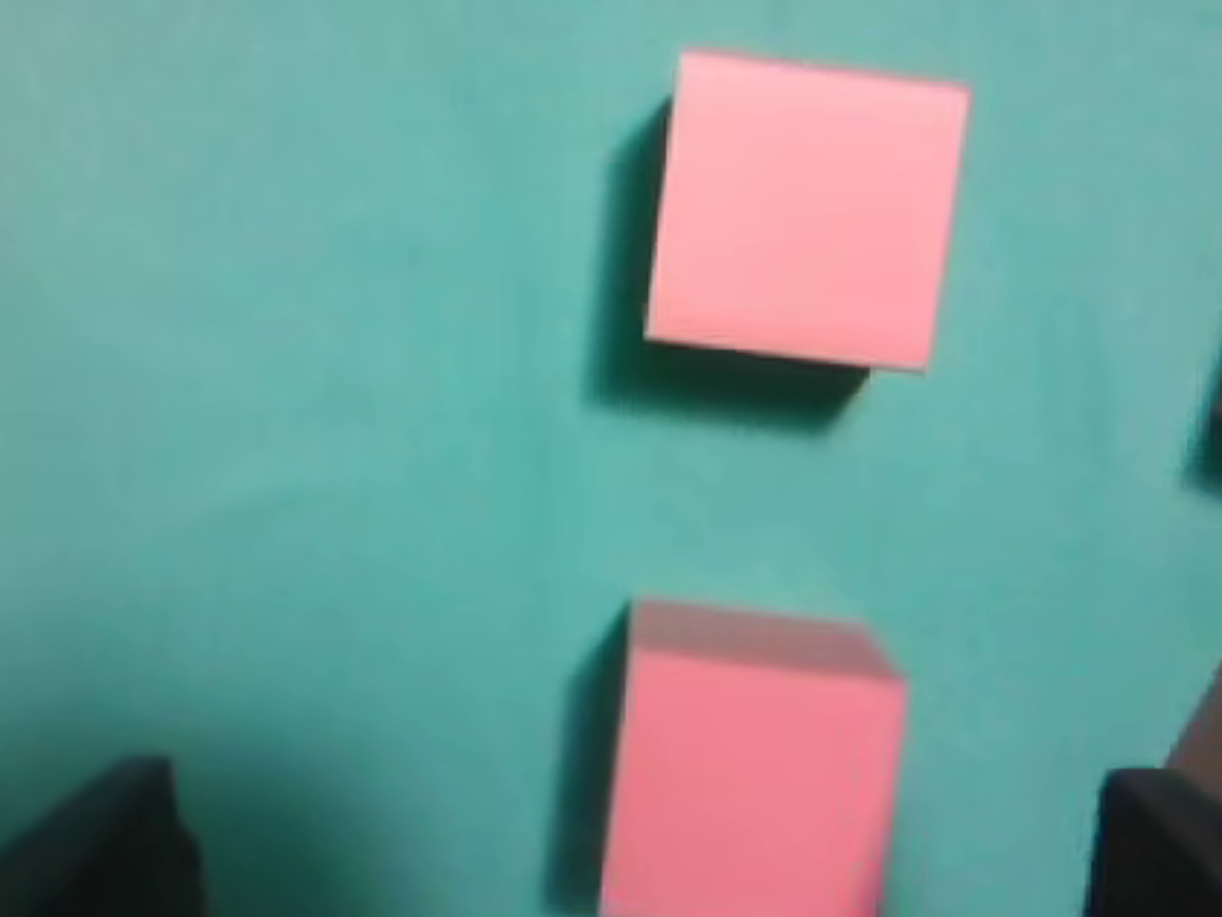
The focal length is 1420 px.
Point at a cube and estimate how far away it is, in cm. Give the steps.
Position in the image: (755, 772)
Endpoints: (616, 759), (890, 792)
Span in the image = √((890 - 616)² + (792 - 759)²) = 276 px
True span ≈ 3.0 cm
Distance from the camera = focal length · true span / span in the image = 1420 · 3.0 / 276 = 15.4 cm
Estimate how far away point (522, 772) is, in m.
0.185
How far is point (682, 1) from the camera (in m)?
0.175
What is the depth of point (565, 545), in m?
0.182
